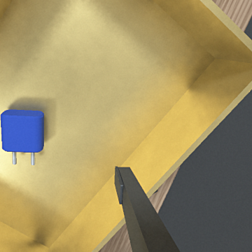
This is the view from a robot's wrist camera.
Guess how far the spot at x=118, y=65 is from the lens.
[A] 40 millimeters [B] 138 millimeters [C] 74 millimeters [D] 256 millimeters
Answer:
[D]
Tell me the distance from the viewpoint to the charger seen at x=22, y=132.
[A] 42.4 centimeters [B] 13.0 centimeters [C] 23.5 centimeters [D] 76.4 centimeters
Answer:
[C]
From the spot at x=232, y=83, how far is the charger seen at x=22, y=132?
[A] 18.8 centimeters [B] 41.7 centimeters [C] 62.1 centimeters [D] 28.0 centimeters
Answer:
[A]
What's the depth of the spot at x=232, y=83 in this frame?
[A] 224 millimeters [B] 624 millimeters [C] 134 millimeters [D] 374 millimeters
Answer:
[A]
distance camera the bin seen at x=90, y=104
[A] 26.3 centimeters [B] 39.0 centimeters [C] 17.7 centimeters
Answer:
[A]
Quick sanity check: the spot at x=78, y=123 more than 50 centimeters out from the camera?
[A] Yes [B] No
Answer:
[B]
